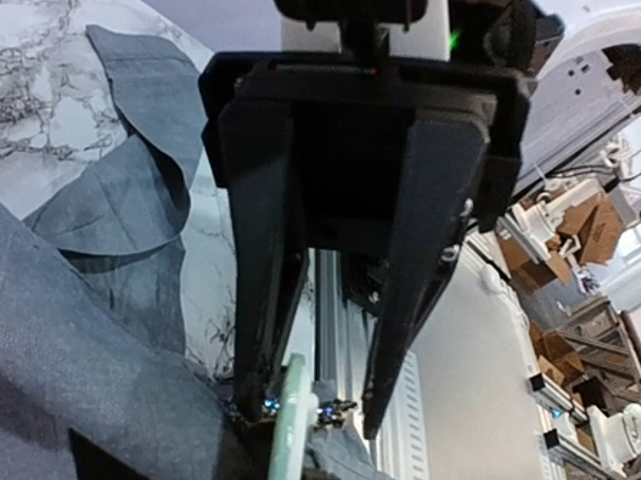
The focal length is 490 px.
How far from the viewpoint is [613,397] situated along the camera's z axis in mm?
2852

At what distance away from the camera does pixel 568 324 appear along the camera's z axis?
3708mm

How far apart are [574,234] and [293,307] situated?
439.4 centimetres

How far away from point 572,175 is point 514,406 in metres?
0.38

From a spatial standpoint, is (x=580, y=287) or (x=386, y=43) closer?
(x=386, y=43)

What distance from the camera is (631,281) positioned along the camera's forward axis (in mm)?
3836

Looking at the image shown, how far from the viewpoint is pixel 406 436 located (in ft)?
1.42

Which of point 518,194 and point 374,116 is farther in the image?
point 518,194

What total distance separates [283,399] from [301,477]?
0.66 inches

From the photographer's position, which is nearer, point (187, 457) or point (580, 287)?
point (187, 457)

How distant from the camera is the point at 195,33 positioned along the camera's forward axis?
1.837 feet

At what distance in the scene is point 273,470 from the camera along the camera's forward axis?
3.20 inches

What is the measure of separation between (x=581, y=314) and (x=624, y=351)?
2.818 ft

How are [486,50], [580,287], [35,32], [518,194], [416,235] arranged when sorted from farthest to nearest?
[580,287] → [518,194] → [35,32] → [486,50] → [416,235]

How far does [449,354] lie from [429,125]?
526 mm

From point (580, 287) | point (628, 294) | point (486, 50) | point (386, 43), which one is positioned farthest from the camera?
point (580, 287)

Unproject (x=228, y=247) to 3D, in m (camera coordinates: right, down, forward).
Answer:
(-0.071, 0.006, 0.375)

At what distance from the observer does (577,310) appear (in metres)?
3.69

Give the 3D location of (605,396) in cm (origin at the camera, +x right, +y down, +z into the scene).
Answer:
(198.5, 105.7, 287.9)

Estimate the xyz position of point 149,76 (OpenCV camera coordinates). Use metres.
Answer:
(-0.150, -0.147, 0.401)

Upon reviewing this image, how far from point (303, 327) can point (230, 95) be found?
273mm

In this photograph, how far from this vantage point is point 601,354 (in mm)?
2976

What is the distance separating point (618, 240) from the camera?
12.690 feet
